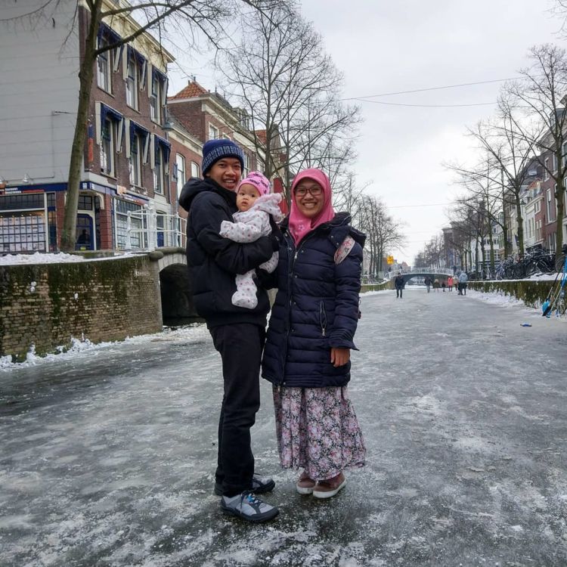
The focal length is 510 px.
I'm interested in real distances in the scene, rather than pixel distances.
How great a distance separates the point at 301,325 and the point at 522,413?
2.81 m

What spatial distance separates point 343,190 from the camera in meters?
31.4

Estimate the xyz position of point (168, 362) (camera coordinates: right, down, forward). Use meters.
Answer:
(-1.89, 1.30, 8.44)

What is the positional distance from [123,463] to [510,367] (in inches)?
205

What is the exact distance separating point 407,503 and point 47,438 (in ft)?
9.95

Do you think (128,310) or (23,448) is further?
(128,310)

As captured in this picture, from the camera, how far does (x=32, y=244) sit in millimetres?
19797

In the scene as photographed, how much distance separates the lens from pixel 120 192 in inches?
854

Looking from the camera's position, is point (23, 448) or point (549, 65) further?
point (549, 65)

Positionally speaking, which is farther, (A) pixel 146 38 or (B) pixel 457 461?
(A) pixel 146 38

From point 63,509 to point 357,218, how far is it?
149 ft

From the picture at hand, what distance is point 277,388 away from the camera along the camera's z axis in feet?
9.55

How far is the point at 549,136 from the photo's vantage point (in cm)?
3912

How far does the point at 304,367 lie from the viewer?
2783 millimetres

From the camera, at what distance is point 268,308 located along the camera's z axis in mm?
2740

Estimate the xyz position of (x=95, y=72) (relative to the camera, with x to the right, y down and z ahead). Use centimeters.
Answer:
(-736, -825, 2006)

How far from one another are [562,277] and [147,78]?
20509mm

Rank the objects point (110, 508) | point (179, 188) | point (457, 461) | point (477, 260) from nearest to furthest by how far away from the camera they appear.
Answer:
1. point (110, 508)
2. point (457, 461)
3. point (179, 188)
4. point (477, 260)

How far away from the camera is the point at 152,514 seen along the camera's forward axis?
274cm

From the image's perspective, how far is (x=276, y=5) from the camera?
42.5 ft

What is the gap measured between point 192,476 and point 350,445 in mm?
1080

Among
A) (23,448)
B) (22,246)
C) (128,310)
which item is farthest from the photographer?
(22,246)

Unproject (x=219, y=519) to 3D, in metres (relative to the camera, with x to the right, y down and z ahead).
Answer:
(-0.33, 1.23, 2.66)
